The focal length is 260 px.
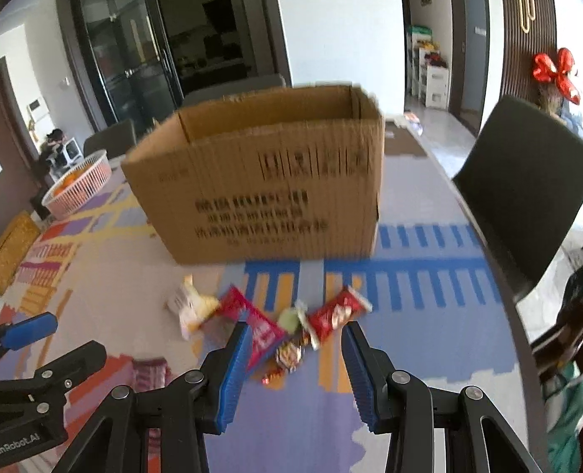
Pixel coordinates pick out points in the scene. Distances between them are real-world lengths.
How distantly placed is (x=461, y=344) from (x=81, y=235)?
0.662 metres

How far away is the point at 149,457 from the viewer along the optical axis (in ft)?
0.459

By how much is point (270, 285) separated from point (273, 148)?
0.141m

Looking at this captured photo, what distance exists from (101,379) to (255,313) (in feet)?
0.677

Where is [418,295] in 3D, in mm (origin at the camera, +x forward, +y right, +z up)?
(227, 125, -56)

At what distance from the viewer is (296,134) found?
0.172 m

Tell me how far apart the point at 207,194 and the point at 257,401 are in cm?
18.2

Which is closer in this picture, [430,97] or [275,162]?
[275,162]

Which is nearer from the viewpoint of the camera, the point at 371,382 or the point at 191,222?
the point at 371,382

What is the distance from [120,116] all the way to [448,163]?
2.642 m

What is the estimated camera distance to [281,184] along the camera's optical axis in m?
0.205

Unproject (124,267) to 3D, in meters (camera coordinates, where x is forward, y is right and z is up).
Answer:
(0.323, -0.249, -0.040)

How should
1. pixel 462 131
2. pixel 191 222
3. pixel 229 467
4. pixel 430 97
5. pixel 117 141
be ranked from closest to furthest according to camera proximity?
pixel 229 467
pixel 191 222
pixel 117 141
pixel 462 131
pixel 430 97

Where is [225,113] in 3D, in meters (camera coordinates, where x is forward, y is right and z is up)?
(0.298, -0.085, 0.160)

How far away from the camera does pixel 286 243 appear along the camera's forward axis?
257 millimetres

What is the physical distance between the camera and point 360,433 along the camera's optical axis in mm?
148

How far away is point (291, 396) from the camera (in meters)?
0.180

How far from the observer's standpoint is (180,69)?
2934 millimetres

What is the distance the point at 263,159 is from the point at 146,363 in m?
0.222

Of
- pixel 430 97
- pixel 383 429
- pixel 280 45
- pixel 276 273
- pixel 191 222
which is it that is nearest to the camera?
pixel 383 429

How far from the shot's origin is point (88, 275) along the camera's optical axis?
0.325 meters

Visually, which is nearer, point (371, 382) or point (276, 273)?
point (371, 382)

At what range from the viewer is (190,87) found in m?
2.977
